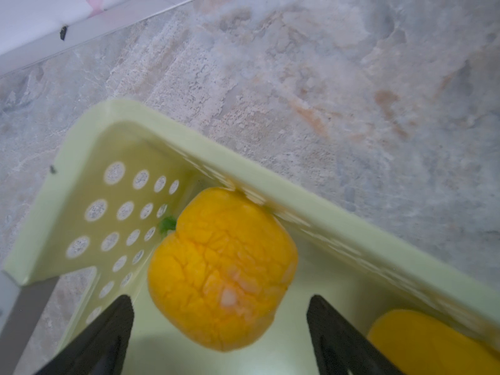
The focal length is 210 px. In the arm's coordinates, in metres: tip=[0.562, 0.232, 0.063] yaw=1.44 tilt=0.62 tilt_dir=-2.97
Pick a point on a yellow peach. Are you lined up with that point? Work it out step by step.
Yellow peach: at (221, 260)
Where the gripper would land if lowered straight down: (223, 307)
Offset right in the picture ~ 0.002 m
Offset up in the picture ~ 0.022 m
Picture right, in the arm's axes = (cos(yaw), sin(yaw)) = (cos(1.44), sin(1.44)) = (0.130, 0.991)
Picture up, in the arm's axes = (-sin(yaw), cos(yaw)) = (-0.991, 0.130)
Move = offset right * picture right + offset up * picture up = 0.002 * (0.130, 0.991) + 0.022 * (-0.991, 0.130) = (-0.022, 0.005) m
Target = tip + move = (0.562, 0.232) + (-0.022, 0.005) = (0.540, 0.237) m
Length of the move = sqrt((-0.022)**2 + 0.005**2) = 0.023 m
Lined up (within 0.02 m)? 0.023 >= 0.02, so no
